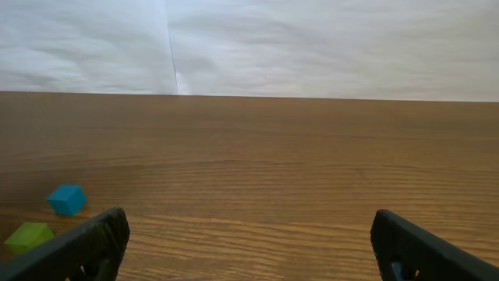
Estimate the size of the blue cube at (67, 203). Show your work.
True span ≈ 3.8 cm
Edges: (67, 185), (67, 215)
Span in the image = 215 − 185 = 30 px
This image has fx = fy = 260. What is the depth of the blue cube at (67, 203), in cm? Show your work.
Depth = focal length × true span / span in the image = 260 × 3.8 / 30 = 32.9 cm
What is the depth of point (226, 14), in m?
0.538
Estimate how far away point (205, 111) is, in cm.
57.1
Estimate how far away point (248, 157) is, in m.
0.427
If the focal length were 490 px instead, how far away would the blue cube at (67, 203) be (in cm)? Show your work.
Depth = focal length × true span / span in the image = 490 × 3.8 / 30 = 62.1 cm
